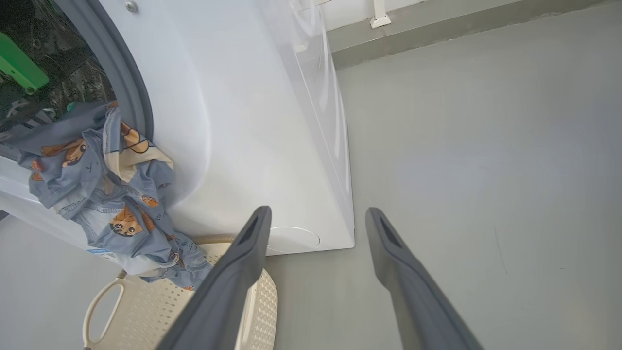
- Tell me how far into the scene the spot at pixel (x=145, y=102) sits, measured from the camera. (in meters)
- Estimated at 0.24 m.
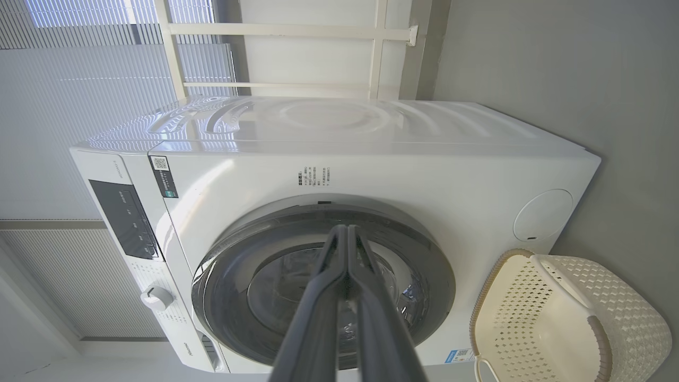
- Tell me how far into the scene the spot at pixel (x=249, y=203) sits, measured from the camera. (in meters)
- Estimated at 0.38 m.
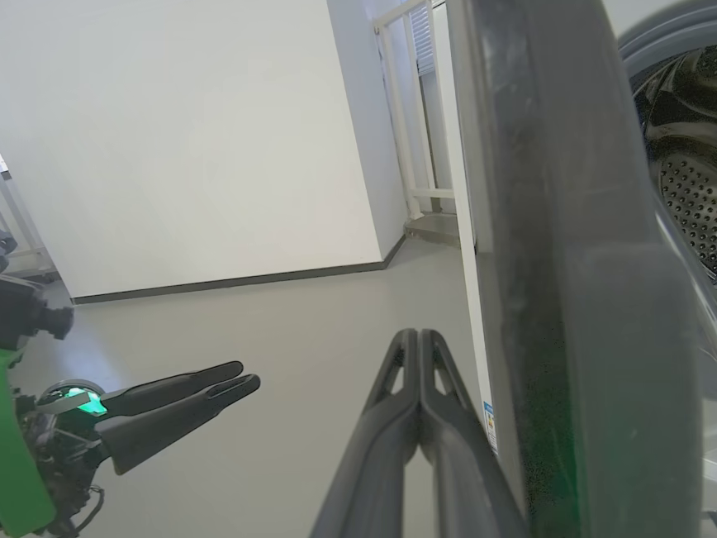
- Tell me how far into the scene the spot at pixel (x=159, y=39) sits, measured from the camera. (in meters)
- Estimated at 1.53 m.
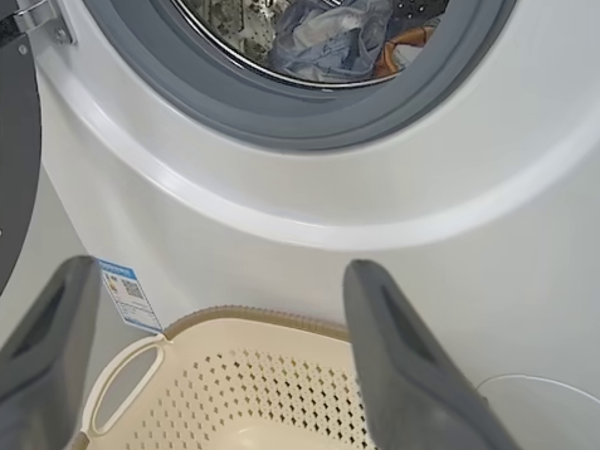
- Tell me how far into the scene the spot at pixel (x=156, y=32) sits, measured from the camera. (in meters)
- Estimated at 0.46 m.
